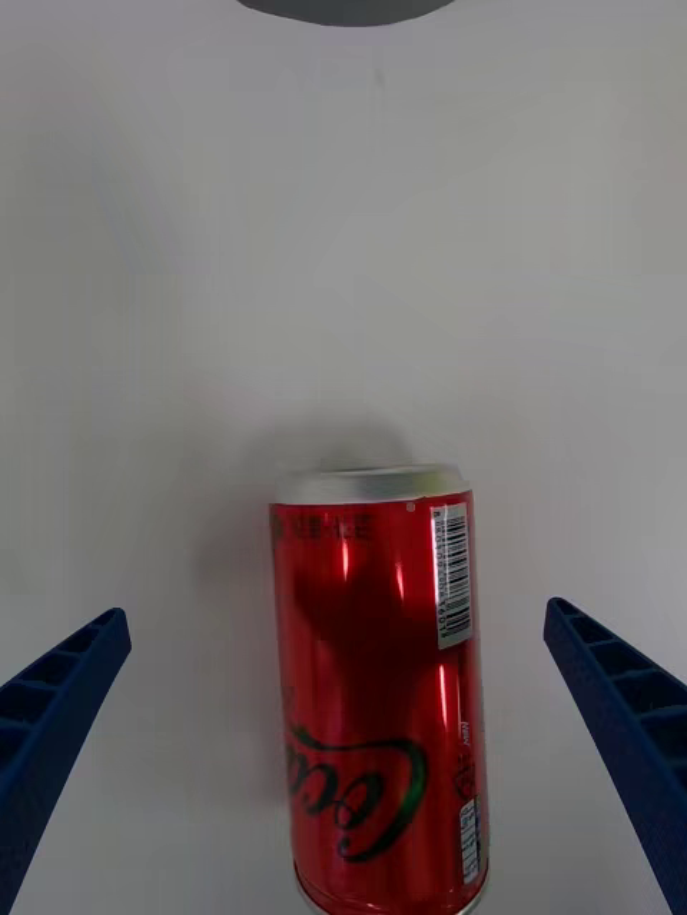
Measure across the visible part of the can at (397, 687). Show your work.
Physical size: about 4.9 cm
Edges: (281, 693), (479, 683)
Size in the image = sqrt((479 - 281)^2 + (693 - 683)^2) = 198 px
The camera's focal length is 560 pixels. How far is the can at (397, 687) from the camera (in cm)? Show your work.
Depth = focal length * physical size / size in the image = 560 * 4.9 / 198 = 13.9 cm
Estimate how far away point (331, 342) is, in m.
0.17
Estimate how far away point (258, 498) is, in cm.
16.8
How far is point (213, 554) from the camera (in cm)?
16.5
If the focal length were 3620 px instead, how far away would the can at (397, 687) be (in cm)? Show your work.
Depth = focal length * physical size / size in the image = 3620 * 4.9 / 198 = 89.6 cm
